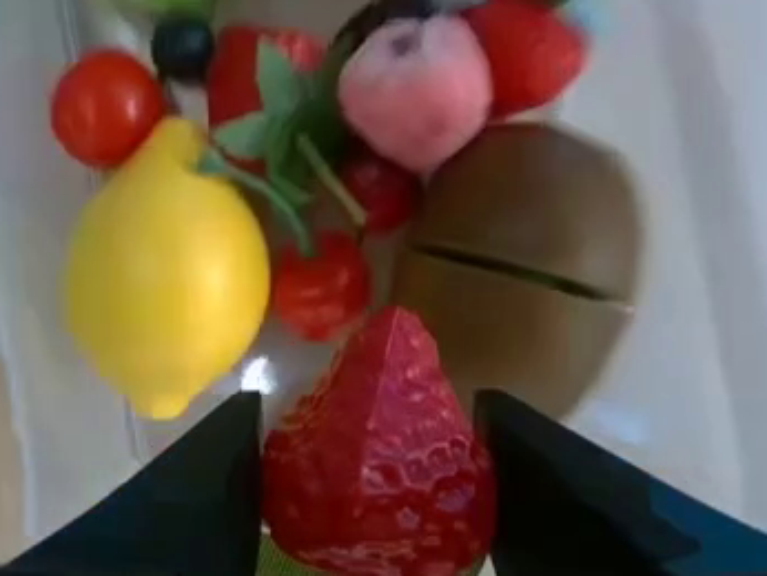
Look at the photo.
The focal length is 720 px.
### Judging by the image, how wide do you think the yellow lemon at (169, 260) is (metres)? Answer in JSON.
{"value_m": 0.048}

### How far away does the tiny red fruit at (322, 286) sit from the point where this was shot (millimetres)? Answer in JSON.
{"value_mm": 160}

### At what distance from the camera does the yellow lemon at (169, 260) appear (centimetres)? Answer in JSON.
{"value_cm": 14.3}

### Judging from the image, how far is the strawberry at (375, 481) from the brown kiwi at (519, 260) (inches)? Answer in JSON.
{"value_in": 2.7}

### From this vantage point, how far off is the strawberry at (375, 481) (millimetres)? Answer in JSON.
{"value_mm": 85}

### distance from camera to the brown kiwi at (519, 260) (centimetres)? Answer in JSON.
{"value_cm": 13.7}

